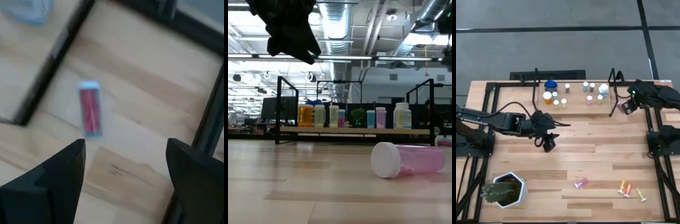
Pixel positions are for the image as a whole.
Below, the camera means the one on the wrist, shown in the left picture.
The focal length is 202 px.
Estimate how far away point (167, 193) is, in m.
0.247
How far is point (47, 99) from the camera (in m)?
0.245
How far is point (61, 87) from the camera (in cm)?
24.9
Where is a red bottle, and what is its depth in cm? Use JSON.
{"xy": [89, 116], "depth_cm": 24.0}
